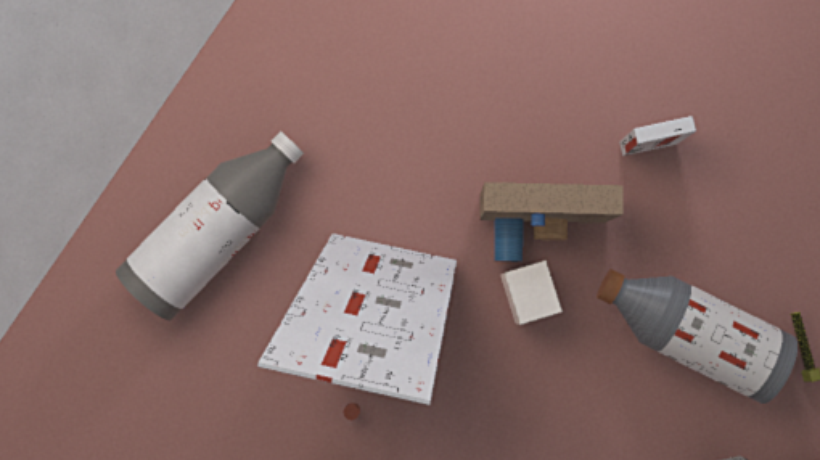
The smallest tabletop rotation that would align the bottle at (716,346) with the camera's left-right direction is 27 degrees.
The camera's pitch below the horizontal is 85 degrees.
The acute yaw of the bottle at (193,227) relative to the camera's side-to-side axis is 47 degrees.
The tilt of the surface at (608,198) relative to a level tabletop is 0 degrees.
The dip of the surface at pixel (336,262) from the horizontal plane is 65 degrees.
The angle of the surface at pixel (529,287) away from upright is 90 degrees.
